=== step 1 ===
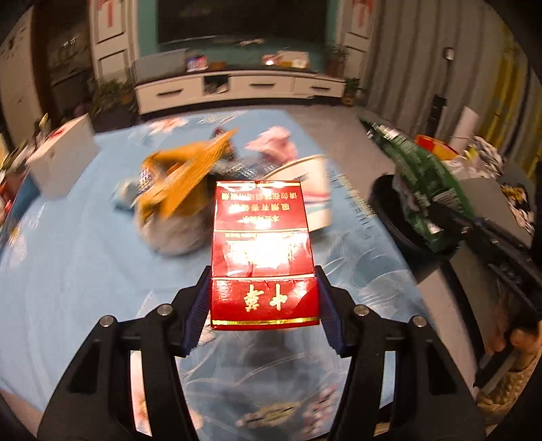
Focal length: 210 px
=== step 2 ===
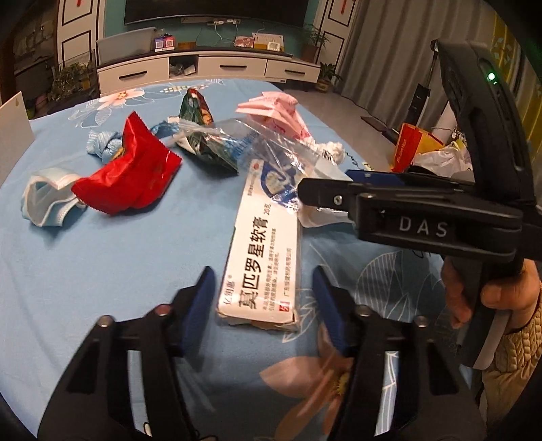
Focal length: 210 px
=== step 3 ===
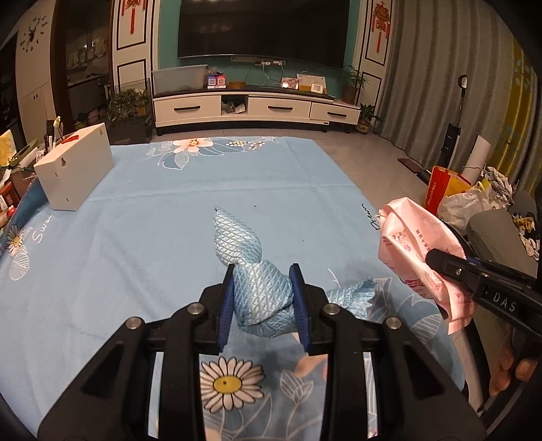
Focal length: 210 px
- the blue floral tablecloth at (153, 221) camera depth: 29.3 cm
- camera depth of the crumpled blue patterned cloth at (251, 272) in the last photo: 10.6 cm
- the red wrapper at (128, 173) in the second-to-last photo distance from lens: 12.5 cm
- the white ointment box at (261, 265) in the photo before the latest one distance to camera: 11.4 cm
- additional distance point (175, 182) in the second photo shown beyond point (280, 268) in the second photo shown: 6.0 cm
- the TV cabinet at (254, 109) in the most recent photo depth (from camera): 167.7 cm
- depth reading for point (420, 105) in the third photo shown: 153.9 cm
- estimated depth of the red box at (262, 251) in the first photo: 11.4 cm
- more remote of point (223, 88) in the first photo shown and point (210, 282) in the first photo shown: point (223, 88) in the first photo shown
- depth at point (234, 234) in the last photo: 13.7 cm
